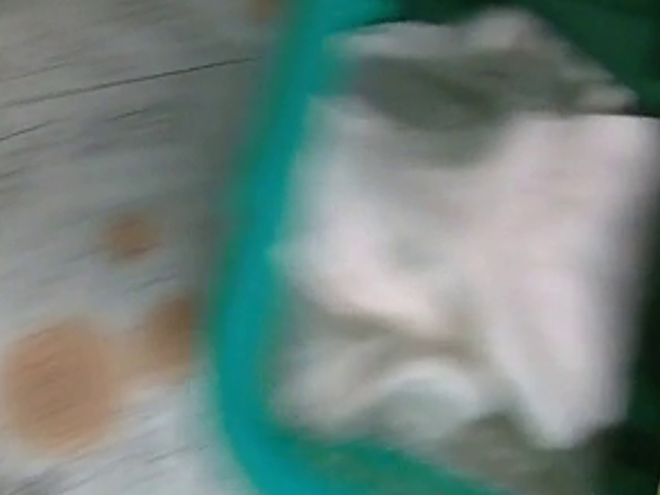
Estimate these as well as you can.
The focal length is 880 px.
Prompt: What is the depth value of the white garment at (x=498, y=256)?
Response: 27.0cm

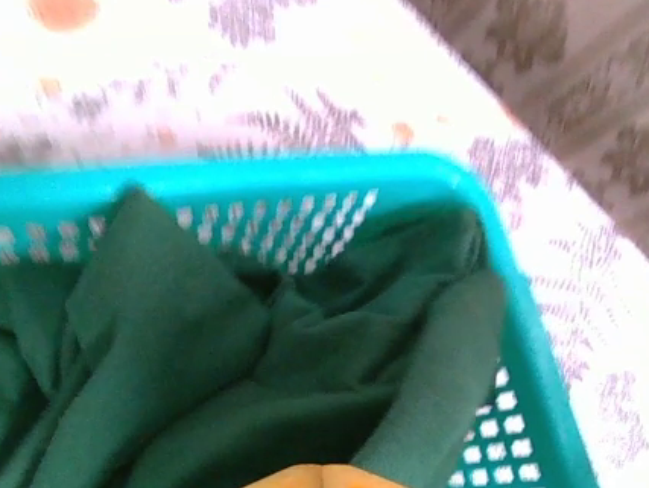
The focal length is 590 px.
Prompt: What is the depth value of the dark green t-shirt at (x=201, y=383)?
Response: 21.1cm

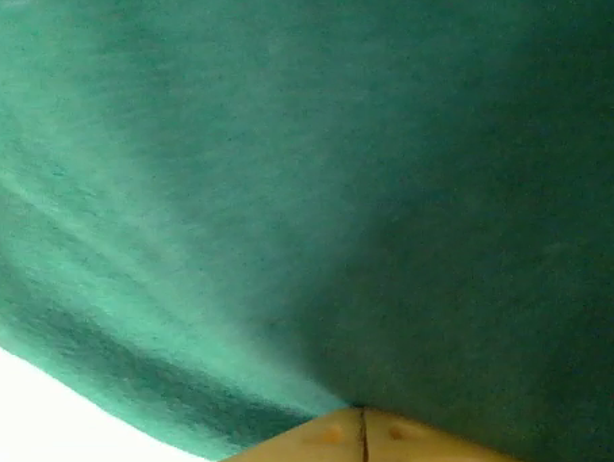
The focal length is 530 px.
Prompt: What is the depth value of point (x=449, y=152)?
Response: 7.1cm

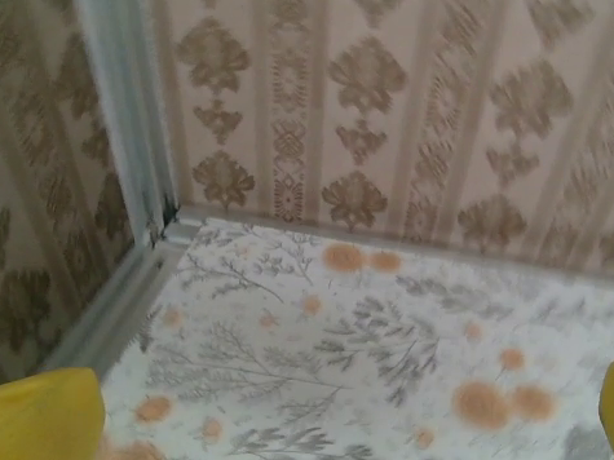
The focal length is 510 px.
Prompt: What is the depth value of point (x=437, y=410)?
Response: 36.9cm

